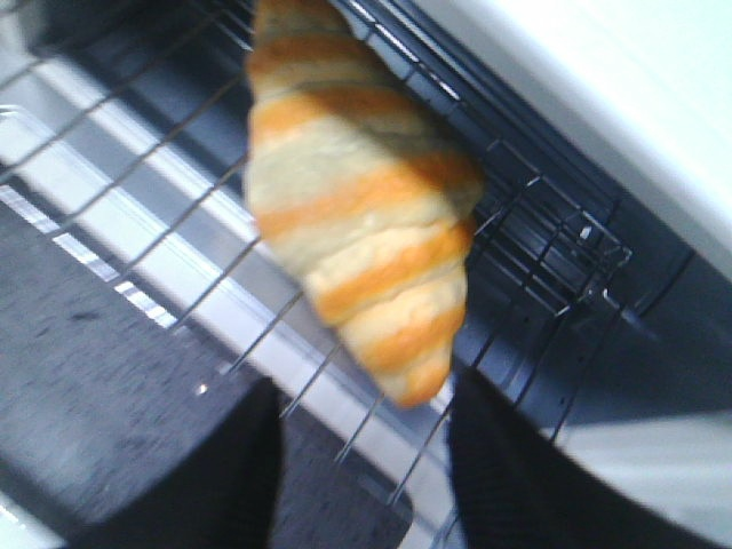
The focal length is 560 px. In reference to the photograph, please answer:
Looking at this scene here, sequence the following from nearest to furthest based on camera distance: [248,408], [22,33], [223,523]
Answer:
1. [223,523]
2. [248,408]
3. [22,33]

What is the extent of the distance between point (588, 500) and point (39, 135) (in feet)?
0.770

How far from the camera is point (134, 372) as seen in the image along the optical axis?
0.241 meters

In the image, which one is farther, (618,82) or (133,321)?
(133,321)

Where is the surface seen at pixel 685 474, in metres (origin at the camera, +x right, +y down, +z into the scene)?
(0.105, 0.071, 0.189)

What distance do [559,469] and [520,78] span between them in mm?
74

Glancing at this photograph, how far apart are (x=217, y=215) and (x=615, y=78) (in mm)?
174

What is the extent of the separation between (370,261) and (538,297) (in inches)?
5.53

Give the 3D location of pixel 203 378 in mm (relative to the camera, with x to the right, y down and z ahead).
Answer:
(-75, 52, 251)

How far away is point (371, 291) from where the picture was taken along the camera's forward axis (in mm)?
190

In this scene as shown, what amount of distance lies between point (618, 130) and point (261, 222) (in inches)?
4.74

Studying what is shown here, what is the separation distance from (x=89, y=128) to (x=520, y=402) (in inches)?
8.84

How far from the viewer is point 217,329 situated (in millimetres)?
236

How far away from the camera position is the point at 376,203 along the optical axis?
0.181 m

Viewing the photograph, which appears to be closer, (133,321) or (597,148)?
(597,148)

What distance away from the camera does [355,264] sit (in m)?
0.187

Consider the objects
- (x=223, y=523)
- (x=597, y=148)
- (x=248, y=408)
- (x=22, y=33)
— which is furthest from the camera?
(x=22, y=33)

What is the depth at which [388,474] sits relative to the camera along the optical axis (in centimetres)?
24.1

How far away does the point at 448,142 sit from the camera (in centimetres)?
20.4

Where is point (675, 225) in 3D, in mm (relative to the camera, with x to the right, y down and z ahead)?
(68, -8, 126)

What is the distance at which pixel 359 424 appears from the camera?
9.53 inches

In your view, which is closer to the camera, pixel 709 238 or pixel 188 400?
pixel 709 238

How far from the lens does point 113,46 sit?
0.809 ft
